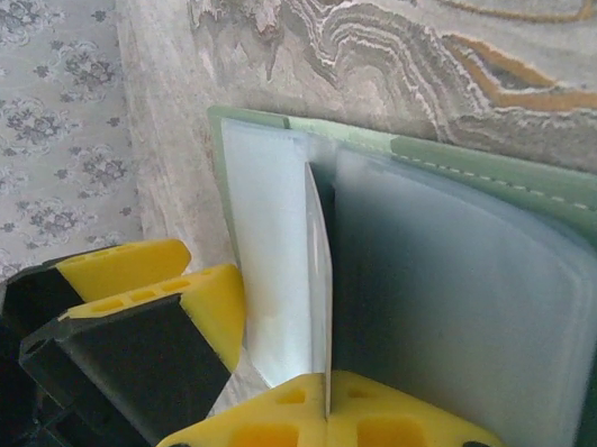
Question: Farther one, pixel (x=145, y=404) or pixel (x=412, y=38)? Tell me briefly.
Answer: Pixel (x=145, y=404).

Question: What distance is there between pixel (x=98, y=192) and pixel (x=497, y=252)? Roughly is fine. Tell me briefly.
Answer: Approximately 575 mm.

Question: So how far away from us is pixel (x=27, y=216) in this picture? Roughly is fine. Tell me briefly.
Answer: Approximately 537 mm.

